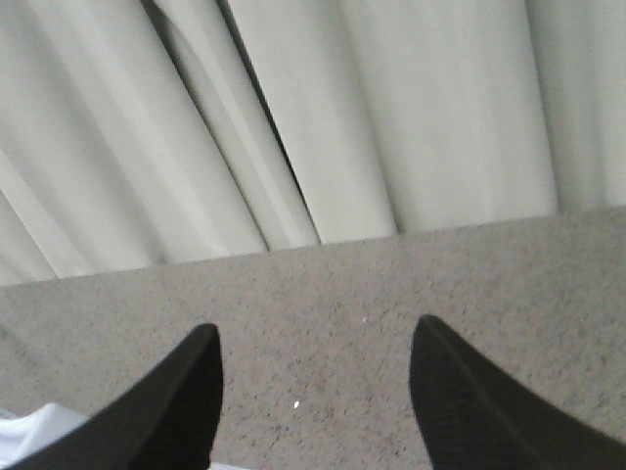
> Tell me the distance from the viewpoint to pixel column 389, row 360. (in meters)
0.398
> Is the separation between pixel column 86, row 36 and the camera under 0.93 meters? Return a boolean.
true
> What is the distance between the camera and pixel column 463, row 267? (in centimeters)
46.7
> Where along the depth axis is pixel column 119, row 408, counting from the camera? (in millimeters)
78
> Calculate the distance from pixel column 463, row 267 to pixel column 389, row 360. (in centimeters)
12.9
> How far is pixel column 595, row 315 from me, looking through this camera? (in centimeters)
37.1
